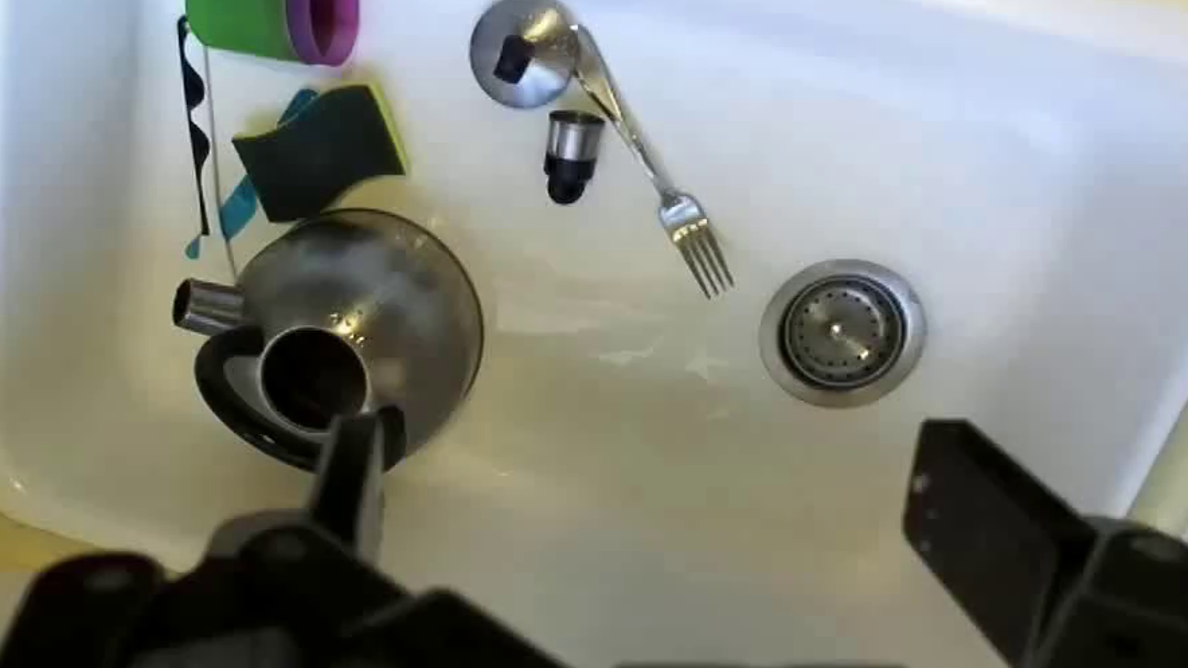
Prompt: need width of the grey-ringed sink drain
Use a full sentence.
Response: The grey-ringed sink drain has a width of 11.2 cm.

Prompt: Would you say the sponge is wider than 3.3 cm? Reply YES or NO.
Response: YES.

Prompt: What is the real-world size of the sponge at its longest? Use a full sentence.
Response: Tip to tip, the sponge measures about 11.4 cm.

